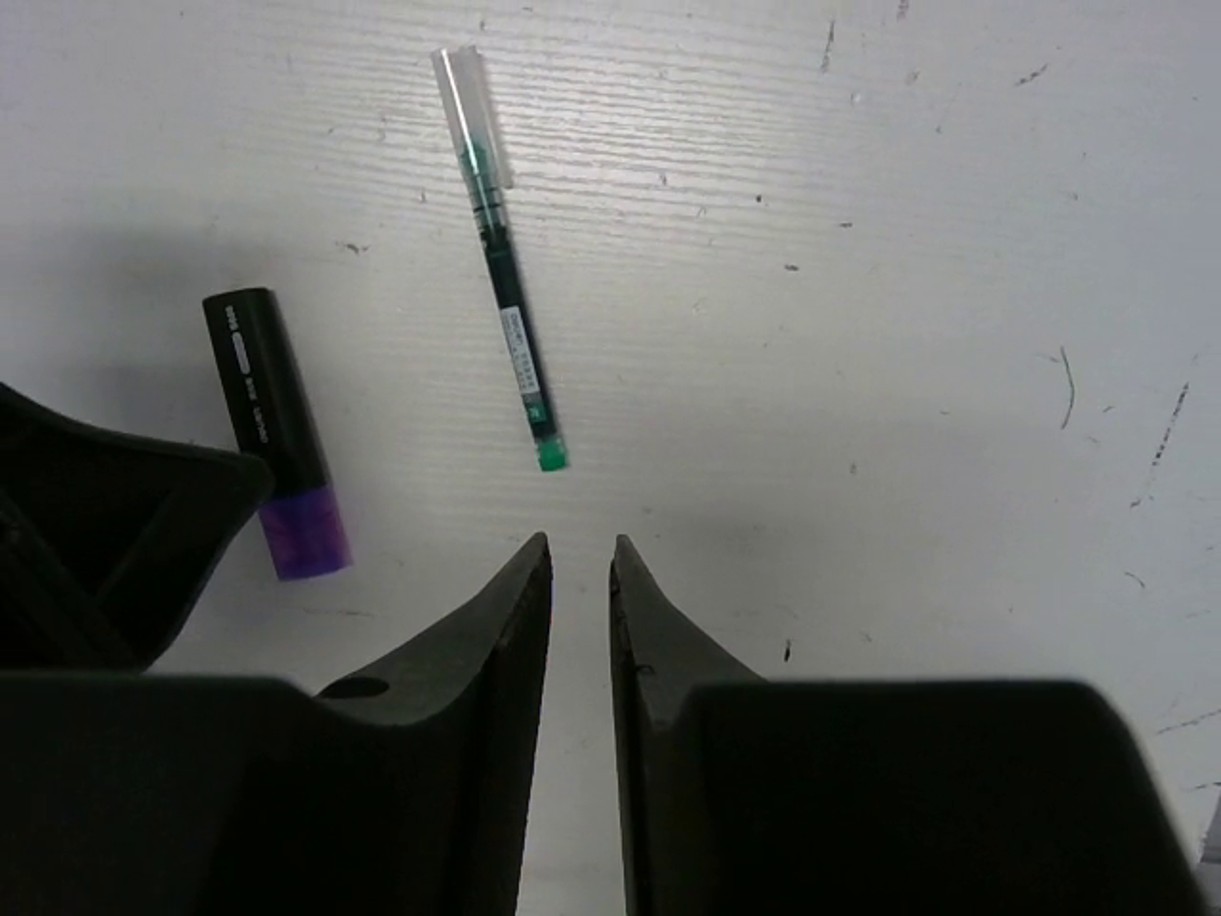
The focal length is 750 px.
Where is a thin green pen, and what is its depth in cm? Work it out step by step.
Position in the image: (508, 287)
Endpoints: (455, 50), (560, 470)
Apparent size = sqrt((560 - 455)^2 + (470 - 50)^2) = 433 px
True size: about 14.2 cm
Distance = focal length * true size / apparent size = 750 * 14.2 / 433 = 24.6 cm
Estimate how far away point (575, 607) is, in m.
0.29
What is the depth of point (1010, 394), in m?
0.26
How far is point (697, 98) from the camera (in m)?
0.24
